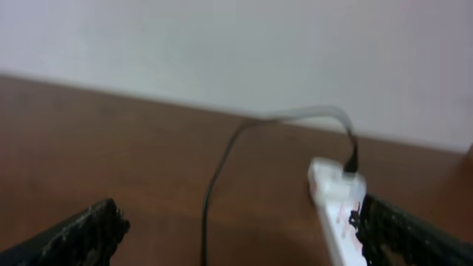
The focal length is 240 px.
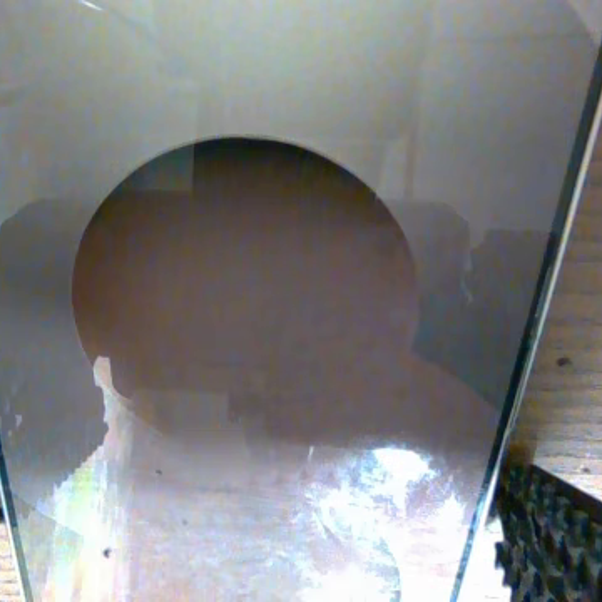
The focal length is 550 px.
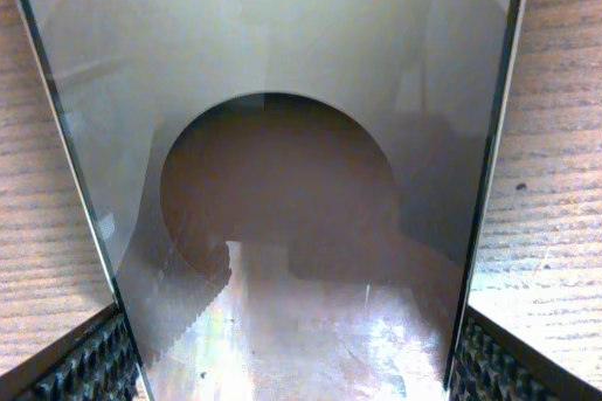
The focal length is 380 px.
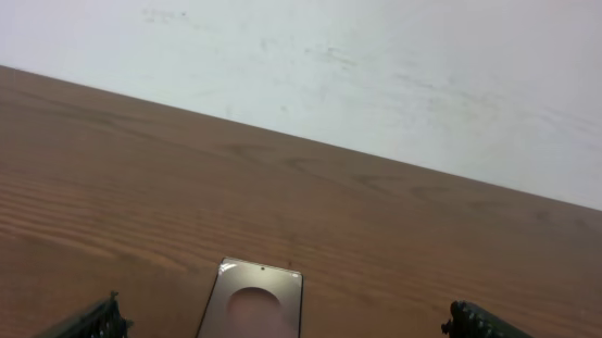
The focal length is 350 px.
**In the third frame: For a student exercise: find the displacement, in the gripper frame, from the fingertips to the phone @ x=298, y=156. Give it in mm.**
That's 1 mm to the right, 48 mm up and 7 mm back.

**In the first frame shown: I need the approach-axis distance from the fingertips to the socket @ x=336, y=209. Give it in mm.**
About 178 mm.

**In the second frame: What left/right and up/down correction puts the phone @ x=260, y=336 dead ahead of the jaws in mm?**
3 mm to the right and 32 mm up in the gripper's frame.

